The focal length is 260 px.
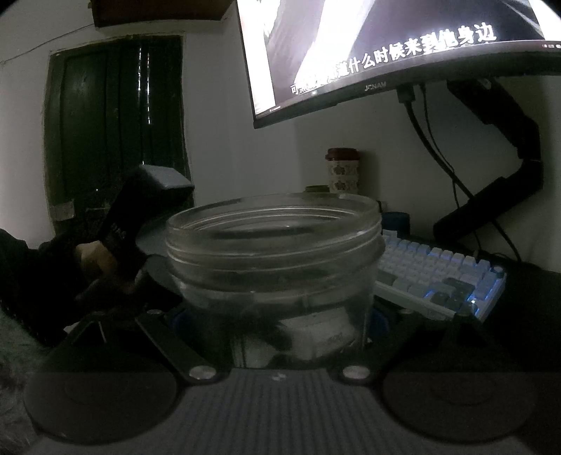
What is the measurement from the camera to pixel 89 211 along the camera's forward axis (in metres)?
1.127

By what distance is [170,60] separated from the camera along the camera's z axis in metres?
1.174

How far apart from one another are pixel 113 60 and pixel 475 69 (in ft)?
5.293

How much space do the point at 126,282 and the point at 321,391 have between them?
21.3 cm

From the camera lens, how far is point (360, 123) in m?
0.623

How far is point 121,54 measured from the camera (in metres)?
1.038

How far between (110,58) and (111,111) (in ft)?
1.115

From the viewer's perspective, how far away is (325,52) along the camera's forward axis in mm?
307

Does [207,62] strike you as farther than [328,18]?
Yes

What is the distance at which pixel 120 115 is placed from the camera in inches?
44.56

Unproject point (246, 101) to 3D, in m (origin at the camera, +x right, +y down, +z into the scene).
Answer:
(-0.159, -0.587, 1.124)

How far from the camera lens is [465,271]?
0.277m

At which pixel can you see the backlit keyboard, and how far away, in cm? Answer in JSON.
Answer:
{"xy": [438, 276], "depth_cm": 28.8}

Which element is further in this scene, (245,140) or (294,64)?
(245,140)

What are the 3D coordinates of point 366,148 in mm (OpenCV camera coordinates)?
(217, -202, 628)

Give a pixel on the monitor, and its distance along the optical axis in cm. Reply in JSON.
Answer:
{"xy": [403, 45], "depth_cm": 21.2}

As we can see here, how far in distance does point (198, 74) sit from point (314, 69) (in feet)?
3.992

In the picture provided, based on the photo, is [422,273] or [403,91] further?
[422,273]

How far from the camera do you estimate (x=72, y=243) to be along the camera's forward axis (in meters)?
0.235
